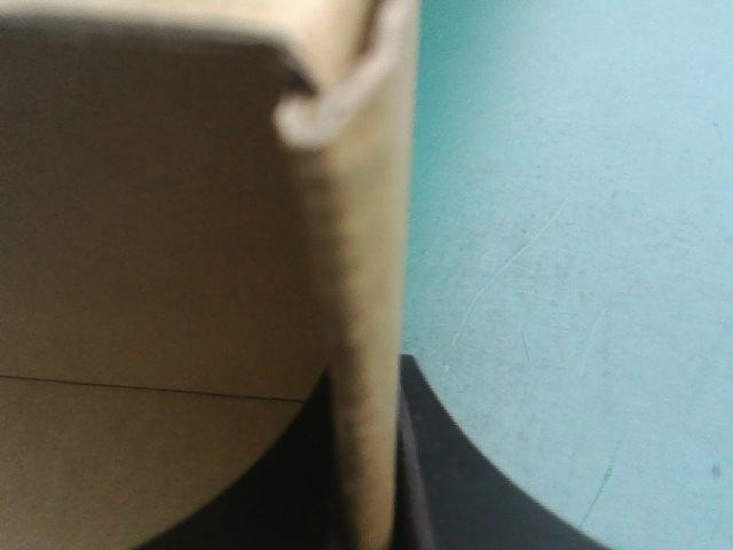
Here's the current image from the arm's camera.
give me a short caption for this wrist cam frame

Close-up of brown cardboard over a scuffed teal surface

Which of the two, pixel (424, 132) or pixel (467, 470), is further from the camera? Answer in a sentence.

Of pixel (424, 132) and pixel (467, 470), the one farther from the camera is pixel (424, 132).

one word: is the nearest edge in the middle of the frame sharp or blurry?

Blurry

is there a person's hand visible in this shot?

No, there's no hand in view.

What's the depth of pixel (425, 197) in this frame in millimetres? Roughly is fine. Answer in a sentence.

Pixel (425, 197) appears at a camera distance of 275 millimetres.

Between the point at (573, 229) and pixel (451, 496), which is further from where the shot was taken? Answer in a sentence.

Measured from the camera, the farther of pixel (451, 496) and the point at (573, 229) is the point at (573, 229).

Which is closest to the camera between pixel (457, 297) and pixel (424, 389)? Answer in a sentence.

Of pixel (457, 297) and pixel (424, 389), the lower depth value goes to pixel (424, 389).

